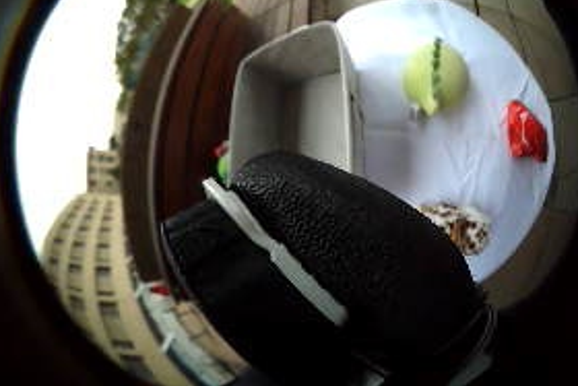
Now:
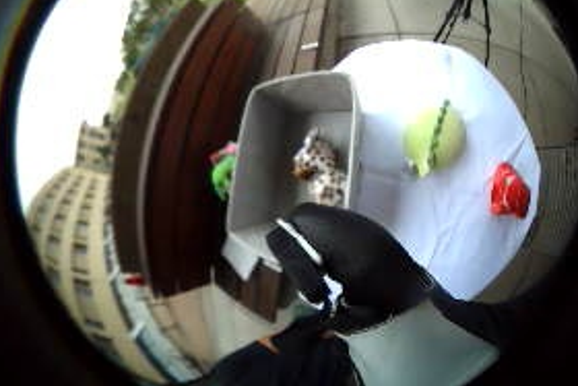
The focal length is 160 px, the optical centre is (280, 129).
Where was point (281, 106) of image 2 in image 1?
[273, 76]
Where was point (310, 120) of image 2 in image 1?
[305, 87]
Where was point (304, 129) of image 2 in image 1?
[300, 96]
